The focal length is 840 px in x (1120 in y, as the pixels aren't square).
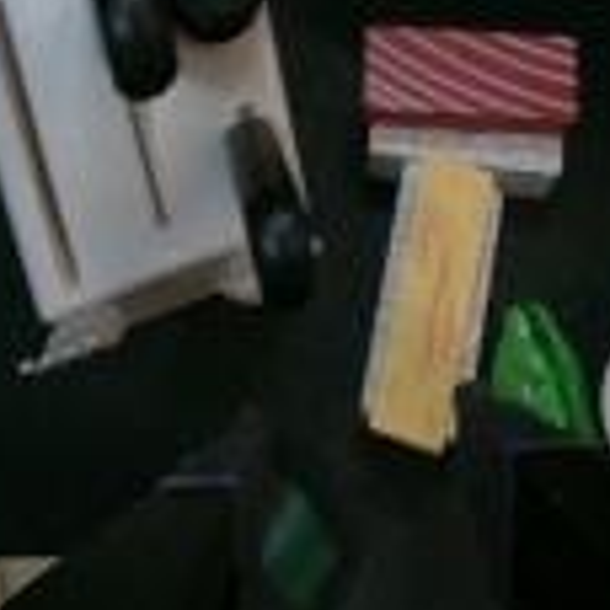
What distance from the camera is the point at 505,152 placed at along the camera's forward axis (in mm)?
304

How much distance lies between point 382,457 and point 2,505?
138mm

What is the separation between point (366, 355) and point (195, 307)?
65 mm

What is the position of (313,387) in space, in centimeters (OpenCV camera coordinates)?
(0.3, 2.3, 31.1)

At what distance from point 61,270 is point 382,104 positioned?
0.133 metres

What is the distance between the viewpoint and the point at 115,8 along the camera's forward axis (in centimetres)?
14.8

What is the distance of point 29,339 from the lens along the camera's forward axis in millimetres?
317

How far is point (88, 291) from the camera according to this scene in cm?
21.3

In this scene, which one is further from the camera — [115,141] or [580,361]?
[580,361]

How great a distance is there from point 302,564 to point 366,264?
9.1cm

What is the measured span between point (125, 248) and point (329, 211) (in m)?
0.124

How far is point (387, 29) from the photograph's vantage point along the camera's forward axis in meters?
0.304

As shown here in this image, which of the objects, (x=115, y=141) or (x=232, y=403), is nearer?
(x=115, y=141)

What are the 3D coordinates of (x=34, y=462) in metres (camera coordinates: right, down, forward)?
(-0.098, 0.043, 0.310)

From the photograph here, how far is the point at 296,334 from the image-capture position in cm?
31.4

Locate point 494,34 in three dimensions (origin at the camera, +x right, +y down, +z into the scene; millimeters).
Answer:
(69, -74, 302)

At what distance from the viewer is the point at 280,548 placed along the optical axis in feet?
0.892

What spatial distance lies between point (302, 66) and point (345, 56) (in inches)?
0.68

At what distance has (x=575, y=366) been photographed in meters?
0.284

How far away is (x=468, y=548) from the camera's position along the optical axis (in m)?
0.298
